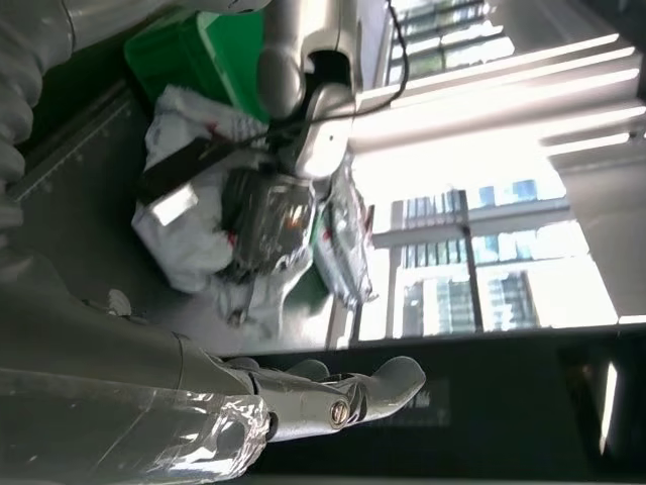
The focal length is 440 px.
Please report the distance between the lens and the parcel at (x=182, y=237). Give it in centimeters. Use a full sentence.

The camera sees the parcel at (x=182, y=237) at a depth of 46.3cm.

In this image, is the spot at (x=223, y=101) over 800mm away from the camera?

No.

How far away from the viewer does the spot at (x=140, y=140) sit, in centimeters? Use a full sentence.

The spot at (x=140, y=140) lies at roughly 51.1cm from the camera.

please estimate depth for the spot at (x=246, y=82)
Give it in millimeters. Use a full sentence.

From where the picture was taken, the spot at (x=246, y=82) is about 823mm away.

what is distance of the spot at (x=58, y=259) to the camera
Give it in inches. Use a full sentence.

The distance from the camera to the spot at (x=58, y=259) is 14.8in.

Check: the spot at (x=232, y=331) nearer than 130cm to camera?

Yes.

